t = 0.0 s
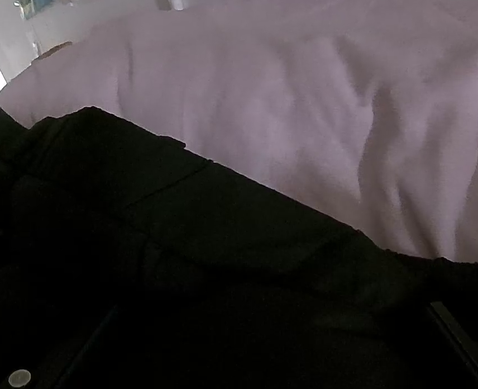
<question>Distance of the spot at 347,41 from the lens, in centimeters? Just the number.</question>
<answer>20.1</answer>
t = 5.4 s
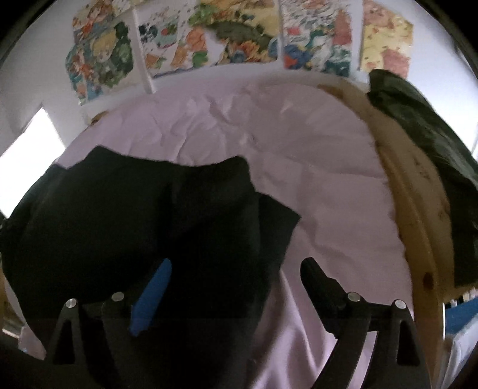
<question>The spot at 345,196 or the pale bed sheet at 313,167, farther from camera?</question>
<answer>pale bed sheet at 313,167</answer>
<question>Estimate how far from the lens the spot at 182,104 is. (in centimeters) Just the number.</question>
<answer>50.3</answer>
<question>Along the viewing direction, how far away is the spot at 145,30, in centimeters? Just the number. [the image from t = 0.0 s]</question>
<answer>28.5</answer>
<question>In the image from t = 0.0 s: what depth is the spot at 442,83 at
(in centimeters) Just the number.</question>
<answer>15.6</answer>
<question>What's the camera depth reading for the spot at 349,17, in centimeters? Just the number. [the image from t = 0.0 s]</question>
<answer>22.1</answer>
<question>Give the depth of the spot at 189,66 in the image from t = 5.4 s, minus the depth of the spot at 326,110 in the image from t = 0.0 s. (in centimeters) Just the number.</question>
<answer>36.5</answer>
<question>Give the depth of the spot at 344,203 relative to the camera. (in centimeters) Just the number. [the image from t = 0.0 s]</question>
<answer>14.1</answer>
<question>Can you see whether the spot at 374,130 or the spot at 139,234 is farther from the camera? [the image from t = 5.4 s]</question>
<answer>spot at 374,130</answer>
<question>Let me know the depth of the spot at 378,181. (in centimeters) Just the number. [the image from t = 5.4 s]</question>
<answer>23.2</answer>
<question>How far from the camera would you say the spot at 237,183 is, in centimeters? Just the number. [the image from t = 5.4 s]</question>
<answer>17.4</answer>
